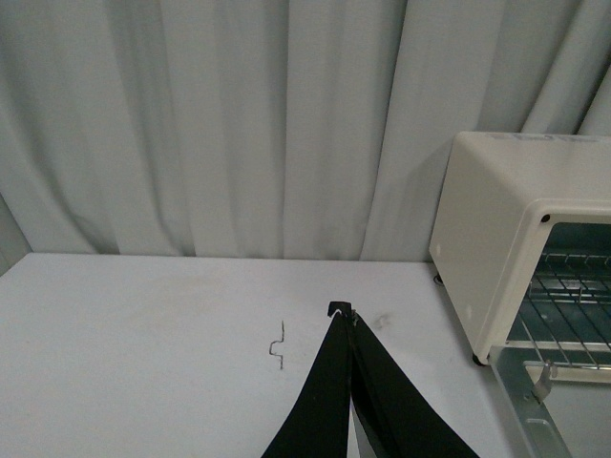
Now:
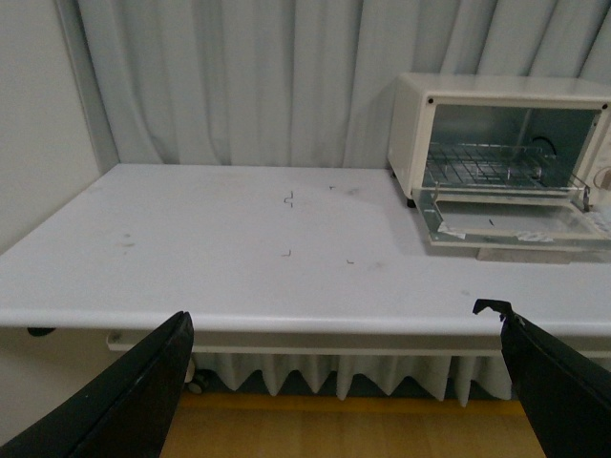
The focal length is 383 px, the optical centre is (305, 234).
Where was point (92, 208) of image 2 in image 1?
hidden
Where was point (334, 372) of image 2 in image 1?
hidden
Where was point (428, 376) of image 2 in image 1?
hidden
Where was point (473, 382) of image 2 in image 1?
hidden
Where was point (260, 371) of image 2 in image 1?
hidden
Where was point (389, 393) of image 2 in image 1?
hidden
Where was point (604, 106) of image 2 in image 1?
out of view
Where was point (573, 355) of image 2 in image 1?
on the gripper
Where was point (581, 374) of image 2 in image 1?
on the gripper
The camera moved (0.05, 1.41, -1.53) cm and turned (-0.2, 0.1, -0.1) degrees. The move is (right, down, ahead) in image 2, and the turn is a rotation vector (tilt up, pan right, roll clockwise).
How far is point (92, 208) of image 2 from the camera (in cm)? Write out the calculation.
Same point in image 1: hidden, so can't triangulate
Estimated depth ≈ 68.1 cm
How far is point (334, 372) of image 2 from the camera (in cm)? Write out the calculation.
Same point in image 1: hidden, so can't triangulate
Estimated depth ≈ 95.8 cm
